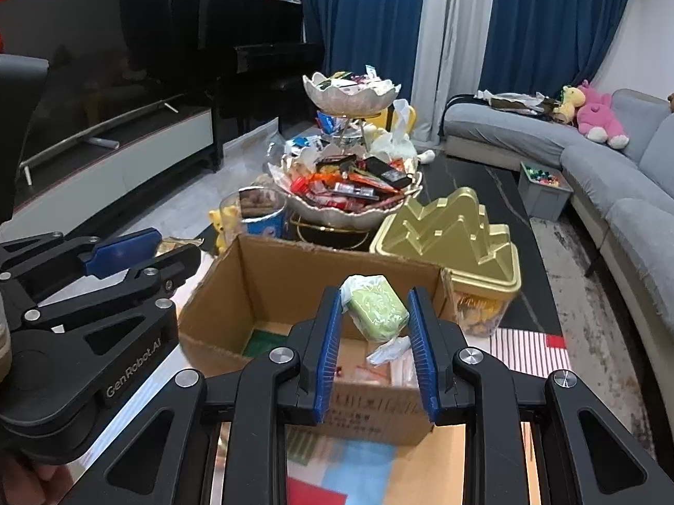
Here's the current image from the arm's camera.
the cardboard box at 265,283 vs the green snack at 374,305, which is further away the cardboard box
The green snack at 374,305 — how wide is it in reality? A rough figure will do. 2 cm
